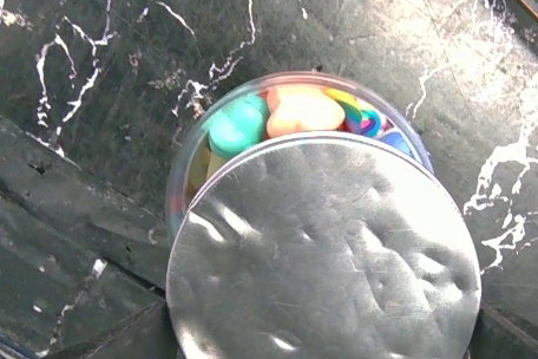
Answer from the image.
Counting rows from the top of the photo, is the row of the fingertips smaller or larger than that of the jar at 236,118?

Larger

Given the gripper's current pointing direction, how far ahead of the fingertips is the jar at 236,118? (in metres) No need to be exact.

About 0.05 m

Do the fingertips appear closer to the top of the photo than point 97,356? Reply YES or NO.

YES

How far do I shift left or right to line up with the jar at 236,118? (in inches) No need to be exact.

1 in to the left

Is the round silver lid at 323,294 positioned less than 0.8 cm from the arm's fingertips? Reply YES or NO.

NO

